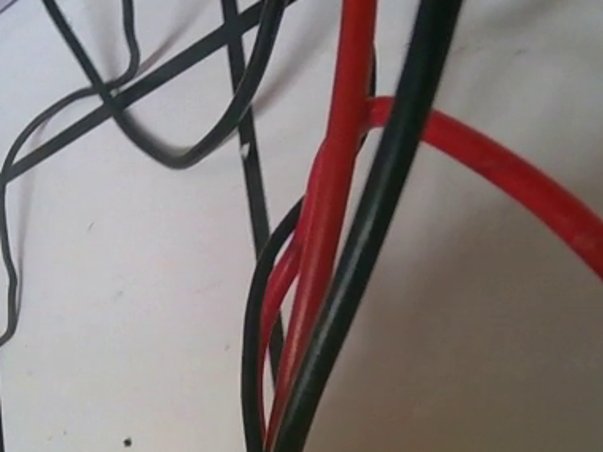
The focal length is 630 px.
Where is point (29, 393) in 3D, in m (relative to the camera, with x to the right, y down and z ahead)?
(-0.067, 0.041, 0.148)

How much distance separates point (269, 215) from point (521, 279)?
0.04 meters

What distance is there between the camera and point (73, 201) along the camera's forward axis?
14.1 centimetres

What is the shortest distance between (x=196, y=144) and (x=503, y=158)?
0.06 m

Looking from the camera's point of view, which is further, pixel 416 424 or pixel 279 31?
pixel 279 31

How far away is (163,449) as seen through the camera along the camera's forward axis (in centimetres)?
11.5

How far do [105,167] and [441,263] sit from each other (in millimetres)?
80

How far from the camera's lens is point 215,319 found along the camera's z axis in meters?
0.11

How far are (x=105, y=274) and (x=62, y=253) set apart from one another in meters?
0.02

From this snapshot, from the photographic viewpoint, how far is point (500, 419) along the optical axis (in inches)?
3.05

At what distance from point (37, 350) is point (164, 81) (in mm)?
73

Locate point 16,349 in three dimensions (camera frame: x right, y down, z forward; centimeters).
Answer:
(-7.2, 3.1, 15.3)

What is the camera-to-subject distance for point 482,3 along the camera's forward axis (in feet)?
0.28

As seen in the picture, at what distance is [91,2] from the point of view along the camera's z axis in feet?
0.46

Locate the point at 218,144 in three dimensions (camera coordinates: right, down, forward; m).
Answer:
(-0.015, -0.014, 0.112)

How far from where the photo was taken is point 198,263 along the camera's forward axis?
113 millimetres

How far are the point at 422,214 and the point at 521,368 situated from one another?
24 millimetres

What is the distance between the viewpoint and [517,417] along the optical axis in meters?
0.08

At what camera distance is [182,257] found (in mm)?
116

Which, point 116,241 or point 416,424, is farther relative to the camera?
point 116,241

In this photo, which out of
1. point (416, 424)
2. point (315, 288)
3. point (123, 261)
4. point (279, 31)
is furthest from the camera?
point (123, 261)

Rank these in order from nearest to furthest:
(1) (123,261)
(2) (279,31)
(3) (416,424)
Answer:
(3) (416,424) → (2) (279,31) → (1) (123,261)
